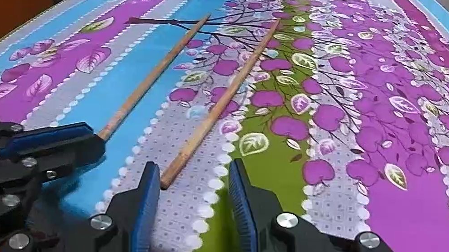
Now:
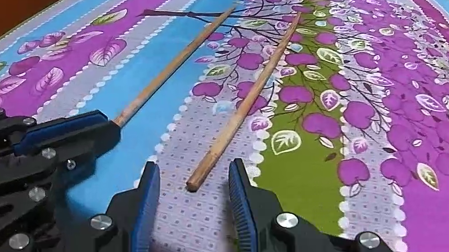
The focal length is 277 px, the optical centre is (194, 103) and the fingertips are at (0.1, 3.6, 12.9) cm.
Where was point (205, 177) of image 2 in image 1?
[176, 176]
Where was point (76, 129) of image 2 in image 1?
[61, 140]
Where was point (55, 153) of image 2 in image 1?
[36, 162]
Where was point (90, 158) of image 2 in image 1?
[71, 170]
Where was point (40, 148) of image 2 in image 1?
[22, 156]
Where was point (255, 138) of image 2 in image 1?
[224, 141]
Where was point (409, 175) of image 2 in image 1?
[376, 175]
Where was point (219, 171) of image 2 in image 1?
[189, 171]
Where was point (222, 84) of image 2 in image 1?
[198, 89]
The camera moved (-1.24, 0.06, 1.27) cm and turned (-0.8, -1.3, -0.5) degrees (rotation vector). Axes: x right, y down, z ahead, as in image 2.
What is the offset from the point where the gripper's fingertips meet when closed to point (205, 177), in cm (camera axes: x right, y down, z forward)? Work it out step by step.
In image 1: (176, 176)
Lens distortion: small
With the camera's turn undone = (176, 176) rotated by (0.8, 1.3, 0.5) degrees = (182, 172)
Disparity in x = 182 - 205 = -23 px
Pixels from centre = 182 - 194 = -12 px
Depth = (focal length * move right - pixels from centre * move ahead) / disparity = (277 * (-1.24) - (-12) * 1.27) / (-23) = (-343.48 - (-15.24)) / (-23) = -328.24 / (-23) = 14.3 cm
Right of the camera = (x - centre x) * depth / focal length = (205 - 194) * 14.3 / 277 = 0.6 cm
Down from the camera = (y - centre y) * depth / focal length = (177 - 103) * 14.3 / 277 = 3.8 cm
Offset = (right, down, depth) - fingertips = (0.6, 3.8, 14.3) - (0.1, 3.6, 12.9) = (0.5, 0.2, 1.4) cm
Between the fingers? maybe
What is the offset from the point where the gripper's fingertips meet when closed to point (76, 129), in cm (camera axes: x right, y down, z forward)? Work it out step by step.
In image 1: (61, 140)
Lens distortion: too large to triangulate
Depth by eye ~ 15.0 cm
Right of the camera ~ -6.8 cm
Down from the camera ~ 1.5 cm
Offset = (right, down, depth) - fingertips = (-6.8, 1.5, 15.0) - (0.1, 3.6, 12.9) = (-6.9, -2.1, 2.1) cm
Between the fingers? no
